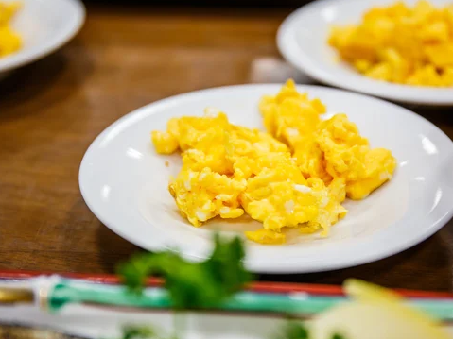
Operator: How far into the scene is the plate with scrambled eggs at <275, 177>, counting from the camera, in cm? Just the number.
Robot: 41.0
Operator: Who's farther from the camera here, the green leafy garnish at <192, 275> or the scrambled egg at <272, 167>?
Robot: scrambled egg
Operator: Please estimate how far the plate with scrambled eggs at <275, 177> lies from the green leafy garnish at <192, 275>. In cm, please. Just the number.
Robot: 12.2
